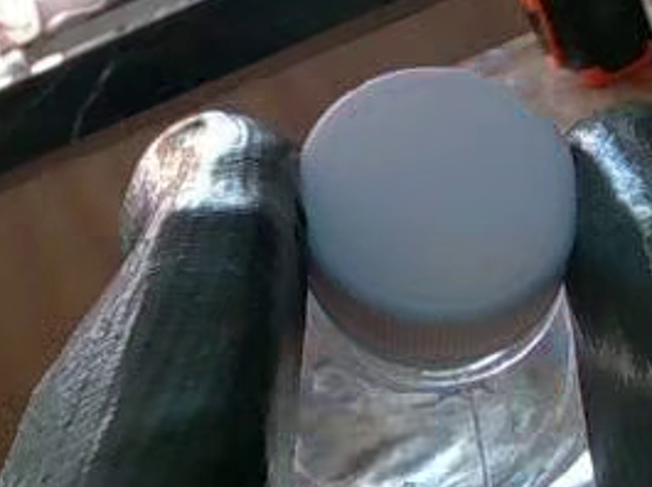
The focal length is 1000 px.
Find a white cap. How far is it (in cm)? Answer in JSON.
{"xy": [436, 180], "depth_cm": 9.7}
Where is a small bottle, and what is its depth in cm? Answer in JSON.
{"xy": [441, 407], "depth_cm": 11.7}
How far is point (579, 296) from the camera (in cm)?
9.5
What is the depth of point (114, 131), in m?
1.17
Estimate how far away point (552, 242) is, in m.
0.09
